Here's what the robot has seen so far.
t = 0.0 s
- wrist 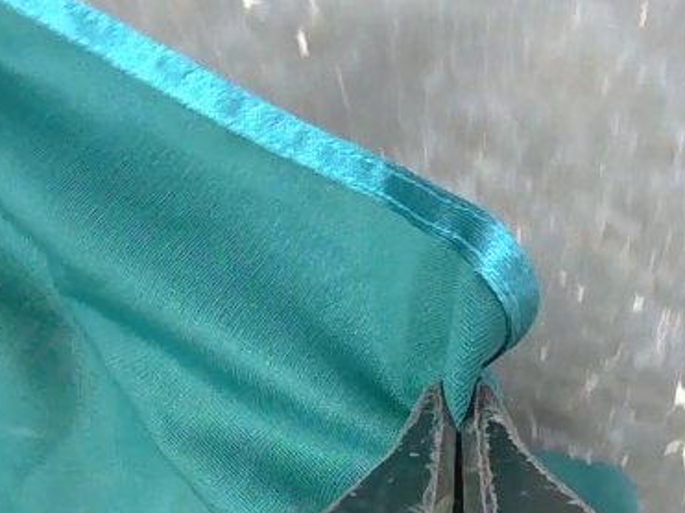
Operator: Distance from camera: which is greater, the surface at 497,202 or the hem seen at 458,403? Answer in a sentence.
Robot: The surface at 497,202 is further away.
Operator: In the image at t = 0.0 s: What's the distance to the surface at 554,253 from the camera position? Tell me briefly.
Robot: 36.0 centimetres, roughly.
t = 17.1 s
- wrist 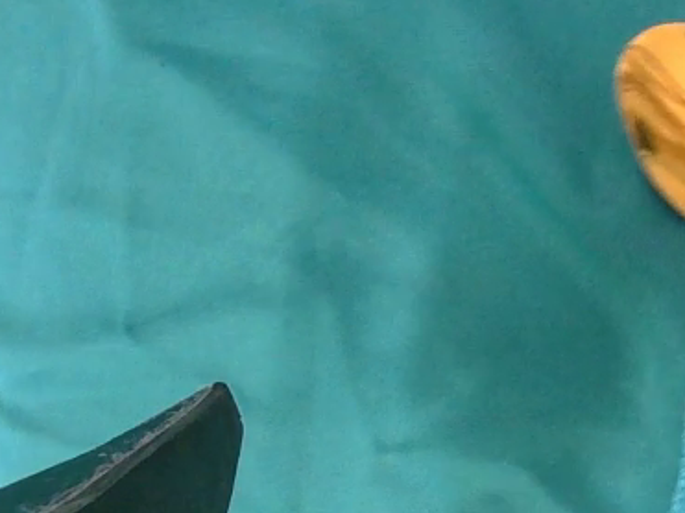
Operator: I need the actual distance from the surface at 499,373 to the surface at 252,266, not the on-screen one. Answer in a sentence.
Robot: They're about 7.1 centimetres apart.
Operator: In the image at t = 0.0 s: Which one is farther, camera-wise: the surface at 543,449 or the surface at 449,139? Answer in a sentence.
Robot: The surface at 449,139 is the more distant one.
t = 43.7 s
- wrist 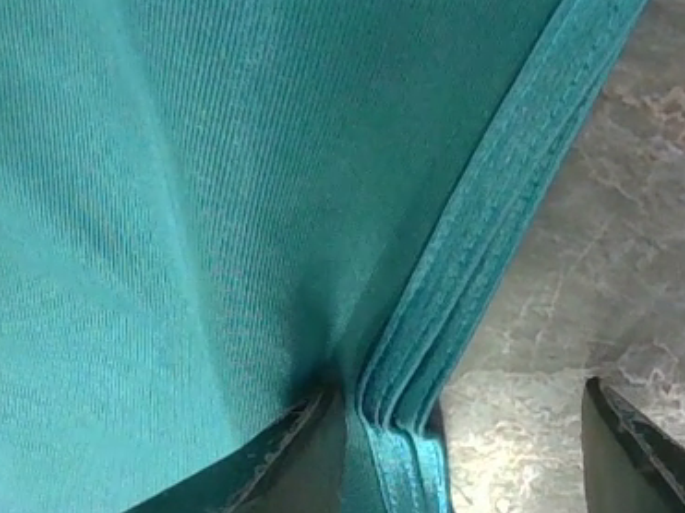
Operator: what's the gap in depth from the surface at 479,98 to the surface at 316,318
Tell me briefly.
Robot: About 2.8 centimetres.
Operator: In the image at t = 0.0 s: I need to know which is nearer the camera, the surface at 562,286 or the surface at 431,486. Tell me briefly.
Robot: the surface at 431,486
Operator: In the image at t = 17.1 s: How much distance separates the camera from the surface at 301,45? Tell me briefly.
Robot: Roughly 20.4 centimetres from the viewpoint.
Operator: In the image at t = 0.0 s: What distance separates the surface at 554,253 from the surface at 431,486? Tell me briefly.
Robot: Roughly 28.3 centimetres in a straight line.
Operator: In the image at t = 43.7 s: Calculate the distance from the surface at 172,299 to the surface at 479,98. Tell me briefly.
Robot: Around 6.6 centimetres, point to point.
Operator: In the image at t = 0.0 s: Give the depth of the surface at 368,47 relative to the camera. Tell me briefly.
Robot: 42.8 centimetres.
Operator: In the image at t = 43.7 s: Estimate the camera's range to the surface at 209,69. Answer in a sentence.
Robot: The depth is 11.6 centimetres.
